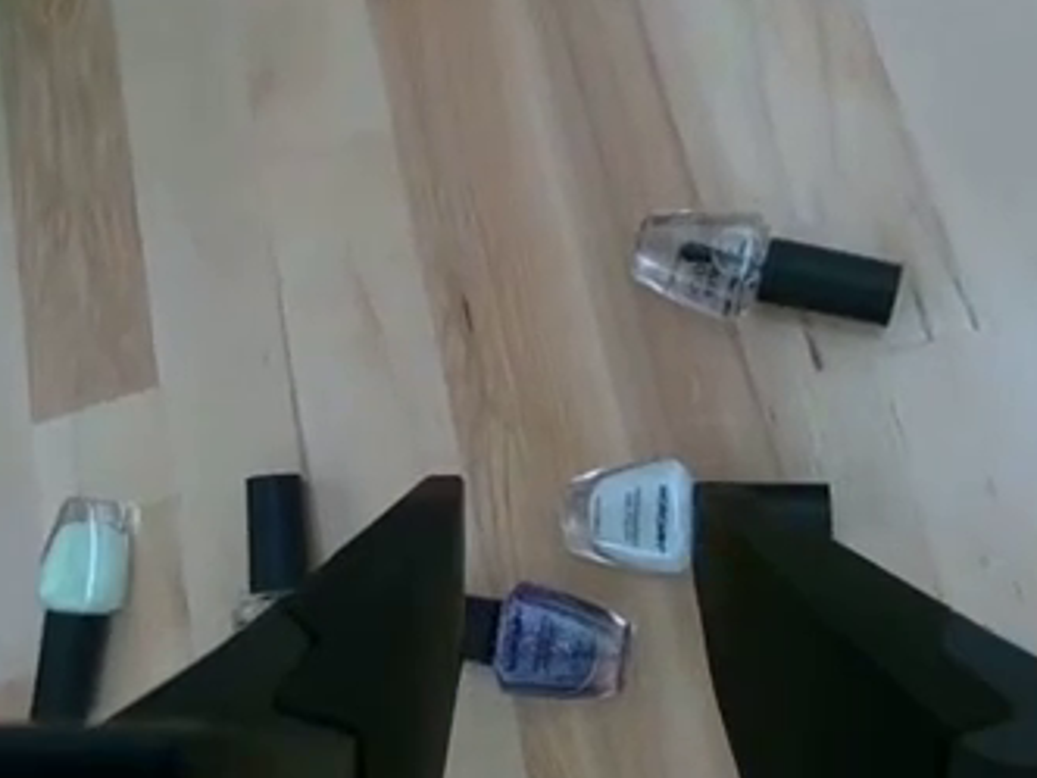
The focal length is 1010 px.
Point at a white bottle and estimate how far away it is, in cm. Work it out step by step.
Position in the image: (626, 510)
Edge pixels: (627, 467), (627, 570)
Span in pixels = 570 - 467 = 103 px
Actual span ≈ 2.4 cm
Distance = focal length × actual span / span in pixels = 1010 × 2.4 / 103 = 23.5 cm
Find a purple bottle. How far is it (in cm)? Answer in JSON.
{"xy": [560, 642], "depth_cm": 23.7}
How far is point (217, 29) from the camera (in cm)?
32.3
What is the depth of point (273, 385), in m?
0.29
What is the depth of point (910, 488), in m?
0.23
